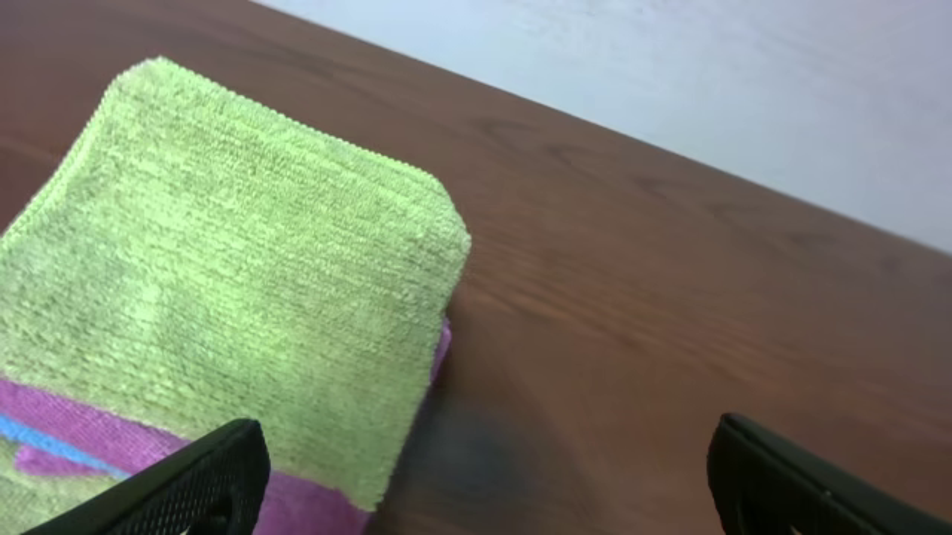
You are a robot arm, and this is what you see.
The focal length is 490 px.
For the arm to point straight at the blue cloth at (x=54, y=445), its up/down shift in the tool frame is 0.057 m down.
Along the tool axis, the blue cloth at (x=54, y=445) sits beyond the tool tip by 0.052 m.
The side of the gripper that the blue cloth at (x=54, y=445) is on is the left.
